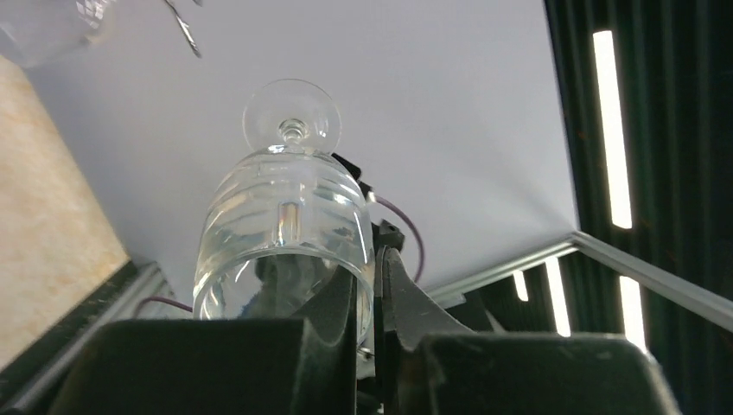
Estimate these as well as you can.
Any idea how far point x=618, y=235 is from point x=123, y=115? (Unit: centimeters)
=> ~265.3 centimeters
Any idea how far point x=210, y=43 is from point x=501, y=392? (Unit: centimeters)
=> ~79.2 centimeters
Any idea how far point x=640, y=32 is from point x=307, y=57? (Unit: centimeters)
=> ~181.2 centimeters
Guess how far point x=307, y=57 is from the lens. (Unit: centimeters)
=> ~72.1 centimeters
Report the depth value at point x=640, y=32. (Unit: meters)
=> ~1.747 meters
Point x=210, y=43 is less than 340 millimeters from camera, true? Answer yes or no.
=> no
